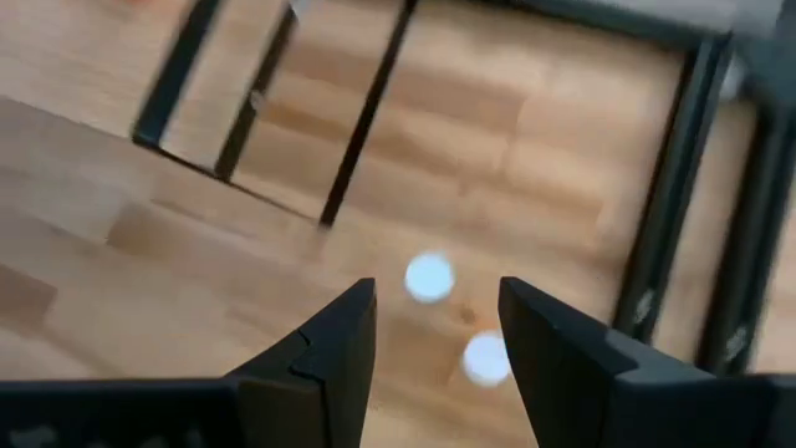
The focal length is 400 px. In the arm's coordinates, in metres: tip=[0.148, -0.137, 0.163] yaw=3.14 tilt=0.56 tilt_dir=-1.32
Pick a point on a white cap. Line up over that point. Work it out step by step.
White cap: at (485, 360)
Where the gripper would land: (461, 296)
Offset right in the image: about 0.016 m
Offset up in the image: about -0.043 m
Image right, in the arm's axes = (cos(yaw), sin(yaw)) = (cos(3.14), sin(3.14)) = (-1.000, 0.002)
Image up, in the arm's axes = (-sin(yaw), cos(yaw)) = (-0.002, -1.000)
Move = offset right * image right + offset up * image up = 0.016 * (-1.000, 0.002) + (-0.043) * (-0.002, -1.000) = (-0.016, 0.043) m
Goal = tip + move = (0.148, -0.137) + (-0.016, 0.043) = (0.132, -0.094) m
Length of the move = sqrt((-0.016)^2 + 0.043^2) = 0.046 m
Lined up before moving (within 0.02 m)? 0.046 >= 0.02, so no
